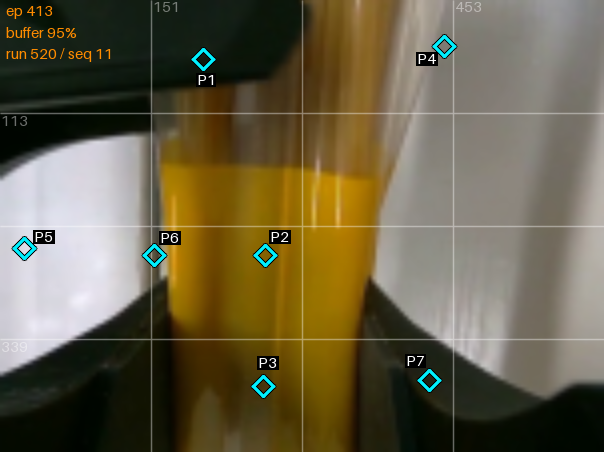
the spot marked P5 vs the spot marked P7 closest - The spot marked P7.
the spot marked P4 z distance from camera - 229mm.
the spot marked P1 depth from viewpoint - 81mm.
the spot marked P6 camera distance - 363mm.
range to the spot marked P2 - 105mm.
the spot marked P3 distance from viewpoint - 109mm.
